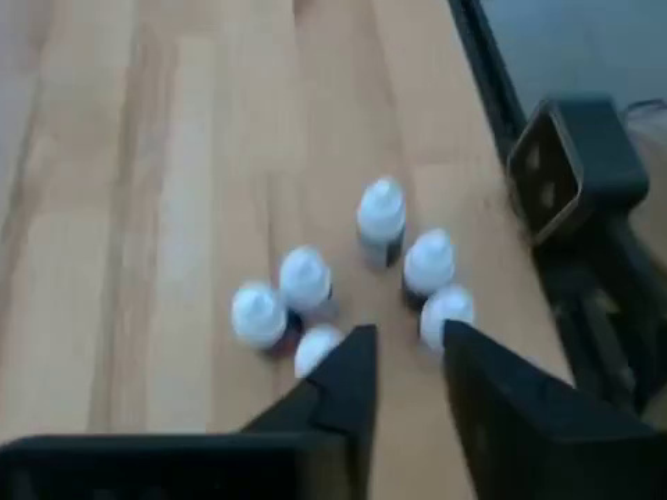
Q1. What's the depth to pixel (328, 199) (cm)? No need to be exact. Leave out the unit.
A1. 21

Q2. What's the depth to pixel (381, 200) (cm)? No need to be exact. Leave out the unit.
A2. 16

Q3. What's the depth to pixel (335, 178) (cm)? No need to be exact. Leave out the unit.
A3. 21

